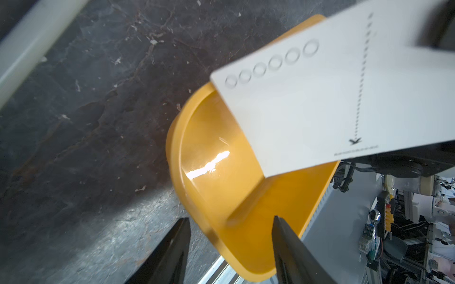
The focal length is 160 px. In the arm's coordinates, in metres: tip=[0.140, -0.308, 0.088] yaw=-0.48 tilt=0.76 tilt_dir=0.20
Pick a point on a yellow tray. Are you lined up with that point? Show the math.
Yellow tray: pixel (233, 201)
Where the gripper would land if it went straight down: (184, 192)
Offset right in the image ≈ 0.058 m
Offset up in the image ≈ -0.022 m
Image right, in the arm's axes = (cos(yaw), sin(yaw)) = (cos(-0.48), sin(-0.48)) = (0.887, -0.462)
Image up, in the arm's axes = (-sin(yaw), cos(yaw)) = (0.462, 0.887)
Move = offset right · image right + offset up · image up = 0.058 · (0.887, -0.462) + (-0.022) · (0.462, 0.887) = (0.041, -0.046) m
Target = tip + move = (0.140, -0.308) + (0.041, -0.046) = (0.181, -0.354) m
Length of the move = √(0.041² + (-0.046)²) = 0.062 m
Lined up (within 0.02 m)? 0.062 ≥ 0.02, so no
